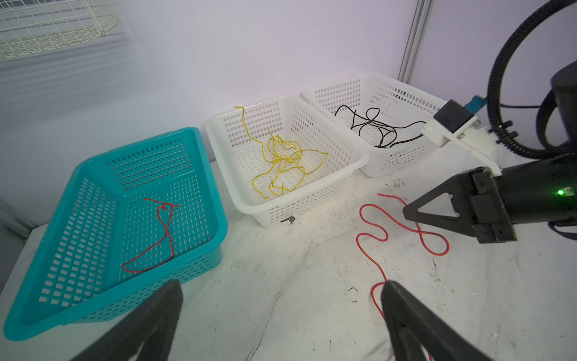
Out of the surface at (179, 348) and the surface at (120, 216), closest to the camera is the surface at (179, 348).
The photo places the surface at (270, 128) at a depth of 24 in.
In camera coordinates, the surface at (425, 101) has a depth of 20 in.
Looking through the camera, the surface at (169, 177) is about 21 in away.
The surface at (46, 117) lies at roughly 16 in from the camera.
In this image, the depth of the surface at (242, 20) is roughly 18 in.
